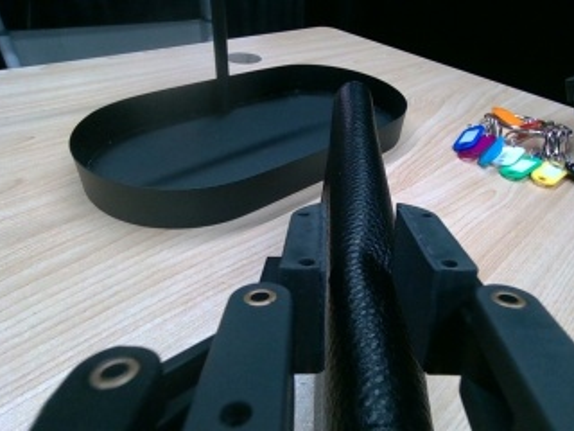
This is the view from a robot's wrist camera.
In camera coordinates, the wallet seen at (359, 180) has a depth of 6 inches.
In camera coordinates, the spot at (338, 185) has a depth of 7 inches.
In camera coordinates, the tags seen at (521, 169) has a depth of 13 inches.
In camera coordinates, the spot at (174, 133) has a depth of 14 inches.
In camera coordinates, the spot at (144, 128) has a depth of 14 inches.
In camera coordinates, the spot at (115, 169) has a depth of 12 inches.
Looking through the camera, the spot at (350, 306) is about 4 inches away.
